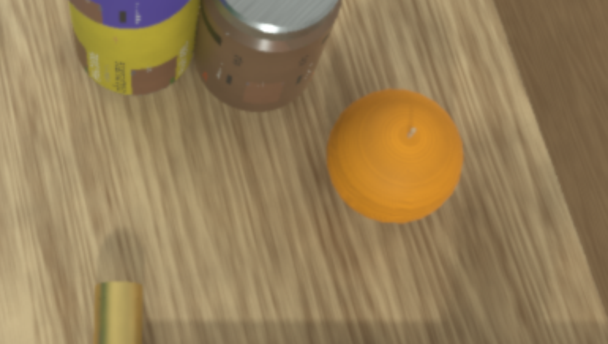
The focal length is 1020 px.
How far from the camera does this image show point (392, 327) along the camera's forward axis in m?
0.601

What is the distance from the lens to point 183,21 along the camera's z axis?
54.5 cm

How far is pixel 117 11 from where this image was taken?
48.9cm

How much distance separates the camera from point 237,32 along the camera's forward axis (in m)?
0.532

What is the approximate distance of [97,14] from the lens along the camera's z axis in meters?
0.497

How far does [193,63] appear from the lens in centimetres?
63.1

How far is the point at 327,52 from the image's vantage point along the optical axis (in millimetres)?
646

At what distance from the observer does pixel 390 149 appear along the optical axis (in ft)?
1.832

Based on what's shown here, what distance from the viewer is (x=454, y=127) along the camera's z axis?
0.580m

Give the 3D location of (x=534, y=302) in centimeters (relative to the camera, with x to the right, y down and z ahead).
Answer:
(13.3, 7.6, 61.9)
